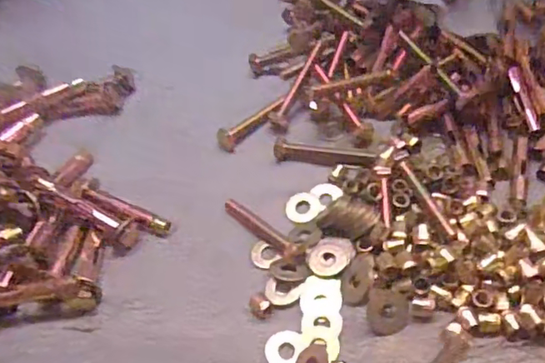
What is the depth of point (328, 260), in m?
0.301
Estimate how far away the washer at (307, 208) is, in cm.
32.9
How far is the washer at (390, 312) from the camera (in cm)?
27.9
